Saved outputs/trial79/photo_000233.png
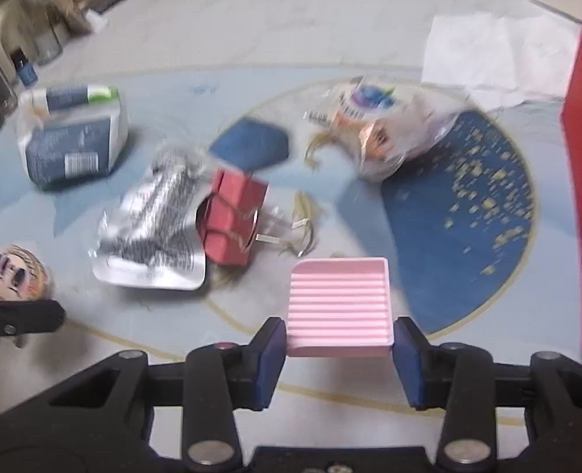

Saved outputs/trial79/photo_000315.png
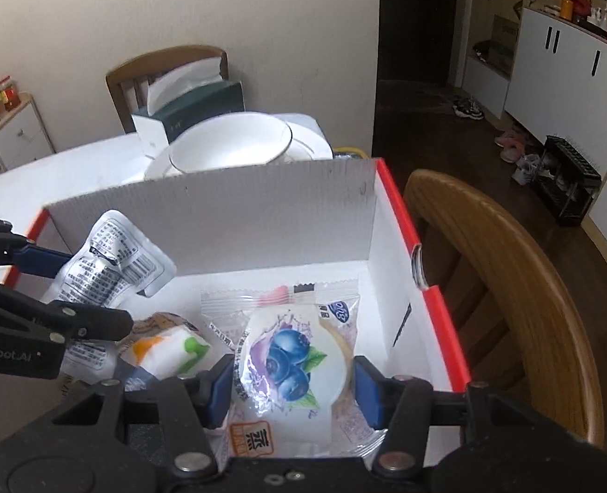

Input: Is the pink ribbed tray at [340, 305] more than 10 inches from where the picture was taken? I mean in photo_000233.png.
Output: Nope
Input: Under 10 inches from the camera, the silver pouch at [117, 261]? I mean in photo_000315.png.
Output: Yep
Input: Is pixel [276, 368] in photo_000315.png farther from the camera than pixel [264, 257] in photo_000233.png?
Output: Nope
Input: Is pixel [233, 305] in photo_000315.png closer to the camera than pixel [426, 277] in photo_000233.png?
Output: Yep
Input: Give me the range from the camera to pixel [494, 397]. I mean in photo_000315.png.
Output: 3.0 inches
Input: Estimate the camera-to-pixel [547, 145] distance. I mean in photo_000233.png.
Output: 10.9 inches
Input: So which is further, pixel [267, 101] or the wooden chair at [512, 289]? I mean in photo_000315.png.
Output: Pixel [267, 101]
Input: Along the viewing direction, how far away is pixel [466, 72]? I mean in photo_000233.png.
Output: 13.5 inches
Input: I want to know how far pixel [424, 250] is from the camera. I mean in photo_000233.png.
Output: 9.7 inches
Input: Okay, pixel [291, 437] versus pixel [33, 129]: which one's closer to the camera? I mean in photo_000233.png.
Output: Pixel [291, 437]
